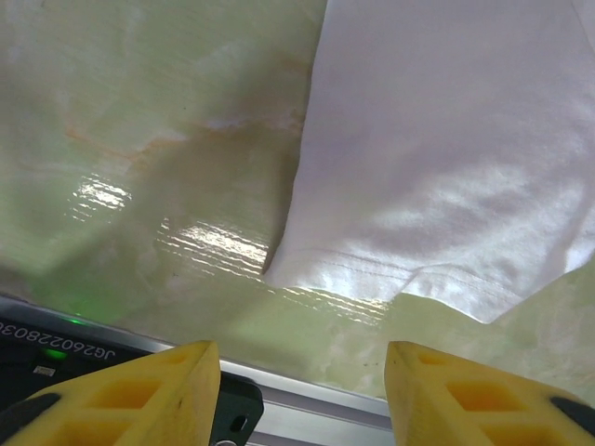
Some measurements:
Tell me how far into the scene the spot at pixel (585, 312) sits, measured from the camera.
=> Depth: 22.0 centimetres.
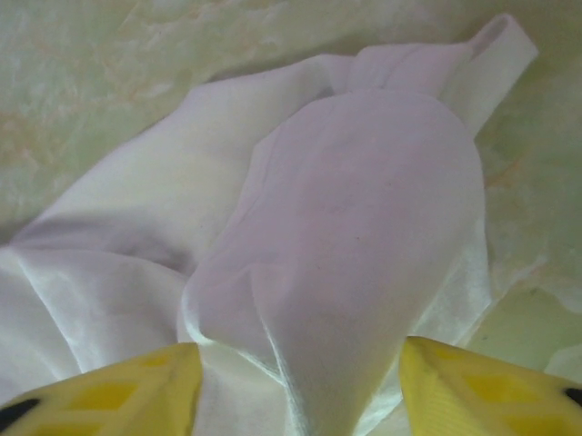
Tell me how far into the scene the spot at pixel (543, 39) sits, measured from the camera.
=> Depth: 13.7 centimetres.
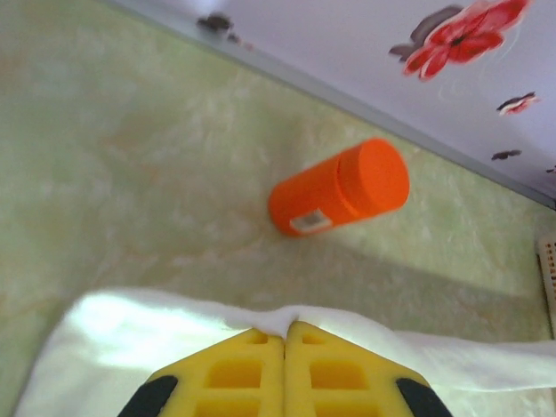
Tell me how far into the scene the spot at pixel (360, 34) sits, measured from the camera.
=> Depth: 33.4 centimetres.
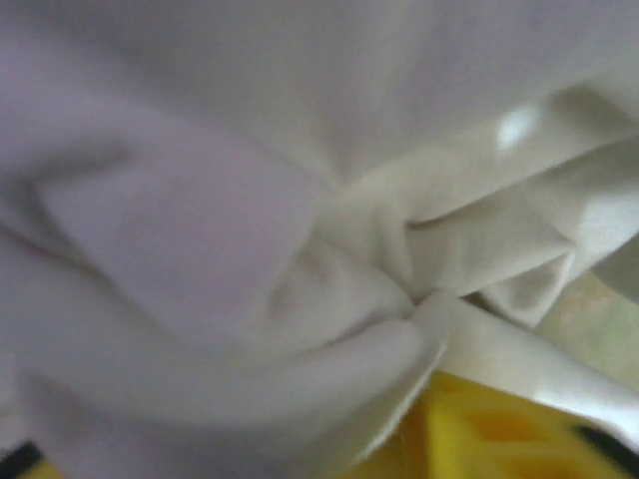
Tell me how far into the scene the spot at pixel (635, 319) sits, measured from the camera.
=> Depth: 17.7 centimetres.
